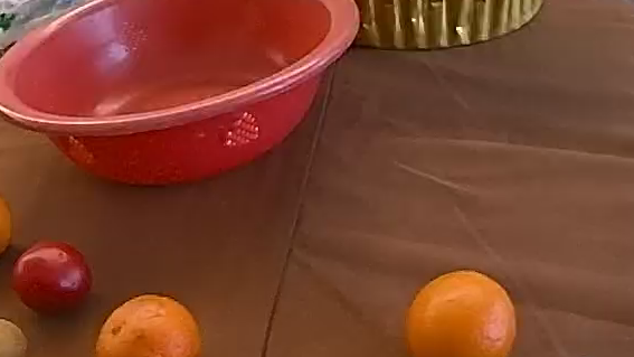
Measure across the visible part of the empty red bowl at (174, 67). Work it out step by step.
Physical size ≈ 16.4 cm
Edge pixels: (14, 124), (357, 31)
Size in the image = sqrt((357 - 14)^2 + (124 - 31)^2) = 355 px
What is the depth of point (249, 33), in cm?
41.6
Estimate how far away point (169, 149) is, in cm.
30.1
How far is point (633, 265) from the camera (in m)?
0.238
